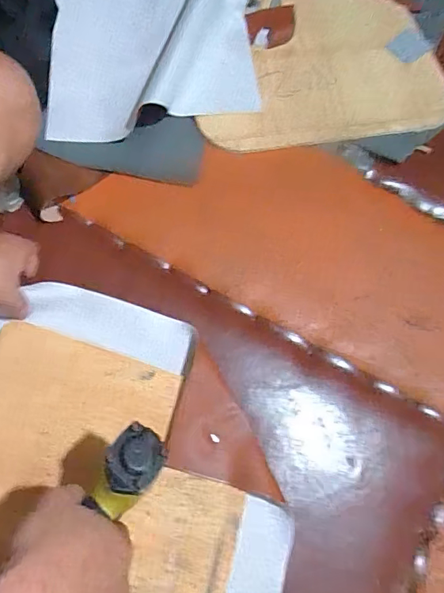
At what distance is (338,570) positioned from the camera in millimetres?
519

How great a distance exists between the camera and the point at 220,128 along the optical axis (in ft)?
2.116

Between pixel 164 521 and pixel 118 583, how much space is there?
5.85 inches

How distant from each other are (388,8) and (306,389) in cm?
68.0

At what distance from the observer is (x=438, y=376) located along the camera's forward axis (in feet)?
1.923

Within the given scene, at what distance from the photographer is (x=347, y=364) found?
1.904 feet

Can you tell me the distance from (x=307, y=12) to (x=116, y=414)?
0.705 metres

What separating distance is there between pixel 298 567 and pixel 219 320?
0.857 ft

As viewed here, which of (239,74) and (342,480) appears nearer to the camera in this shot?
(342,480)

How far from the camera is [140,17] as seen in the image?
0.671m

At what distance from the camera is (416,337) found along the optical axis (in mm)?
597

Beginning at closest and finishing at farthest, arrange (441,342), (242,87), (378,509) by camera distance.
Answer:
(378,509) < (441,342) < (242,87)

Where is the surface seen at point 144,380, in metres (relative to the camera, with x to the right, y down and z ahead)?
(-0.091, 0.093, 0.536)

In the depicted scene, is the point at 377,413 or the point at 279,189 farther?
the point at 279,189

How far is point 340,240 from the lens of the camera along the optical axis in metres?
0.627

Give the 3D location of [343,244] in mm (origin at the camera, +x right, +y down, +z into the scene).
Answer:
(160, -74, 626)

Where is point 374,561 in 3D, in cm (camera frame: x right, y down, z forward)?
(14.9, 26.0, 52.5)

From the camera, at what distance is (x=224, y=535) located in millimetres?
504

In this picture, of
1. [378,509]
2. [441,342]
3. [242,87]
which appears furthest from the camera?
[242,87]

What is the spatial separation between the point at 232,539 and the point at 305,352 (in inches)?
8.35

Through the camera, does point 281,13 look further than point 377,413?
Yes

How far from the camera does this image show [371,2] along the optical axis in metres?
0.776

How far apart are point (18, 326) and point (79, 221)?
0.158 m
